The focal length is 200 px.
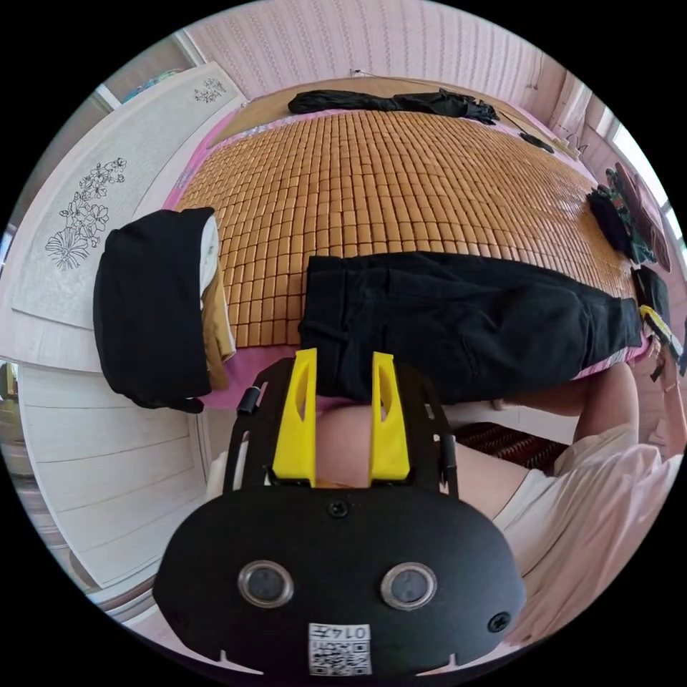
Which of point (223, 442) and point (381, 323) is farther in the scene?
point (223, 442)

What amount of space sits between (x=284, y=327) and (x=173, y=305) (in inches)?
7.09

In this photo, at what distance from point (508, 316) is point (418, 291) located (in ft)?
0.562

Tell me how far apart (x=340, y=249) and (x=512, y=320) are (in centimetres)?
33.2

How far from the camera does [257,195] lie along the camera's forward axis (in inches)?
15.69

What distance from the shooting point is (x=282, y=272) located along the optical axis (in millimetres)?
349

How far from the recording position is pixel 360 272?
0.292 meters

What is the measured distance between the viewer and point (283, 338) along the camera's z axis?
332 millimetres

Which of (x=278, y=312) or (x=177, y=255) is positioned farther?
(x=278, y=312)

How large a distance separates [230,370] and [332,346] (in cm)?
21.2

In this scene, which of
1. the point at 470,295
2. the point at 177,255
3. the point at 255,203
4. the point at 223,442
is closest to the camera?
the point at 177,255

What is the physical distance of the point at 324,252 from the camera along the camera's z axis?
34.2 cm

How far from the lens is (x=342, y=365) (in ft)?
0.928

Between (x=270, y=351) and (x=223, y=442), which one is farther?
(x=223, y=442)

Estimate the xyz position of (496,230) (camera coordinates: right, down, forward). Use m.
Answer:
(0.323, -0.259, 0.314)

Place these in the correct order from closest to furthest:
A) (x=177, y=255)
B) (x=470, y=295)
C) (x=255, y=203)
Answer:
(x=177, y=255)
(x=470, y=295)
(x=255, y=203)

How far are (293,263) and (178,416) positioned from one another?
3.458 ft

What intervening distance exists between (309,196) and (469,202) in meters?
0.367

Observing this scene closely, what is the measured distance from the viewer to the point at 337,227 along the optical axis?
1.138ft

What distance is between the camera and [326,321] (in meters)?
0.289

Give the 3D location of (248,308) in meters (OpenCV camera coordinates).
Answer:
(-0.184, -0.079, 0.350)

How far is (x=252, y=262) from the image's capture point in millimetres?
363

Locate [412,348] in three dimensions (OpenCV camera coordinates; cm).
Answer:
(9.7, -0.3, 28.7)
